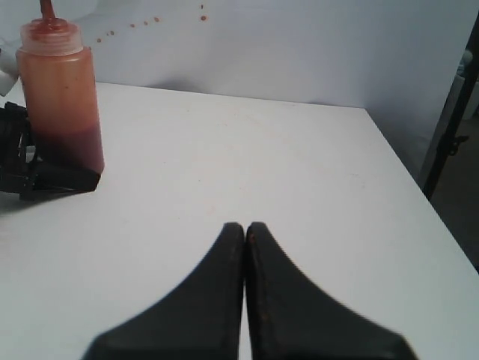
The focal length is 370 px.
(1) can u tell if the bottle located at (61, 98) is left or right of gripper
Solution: left
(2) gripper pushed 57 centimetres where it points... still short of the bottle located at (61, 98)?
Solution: no
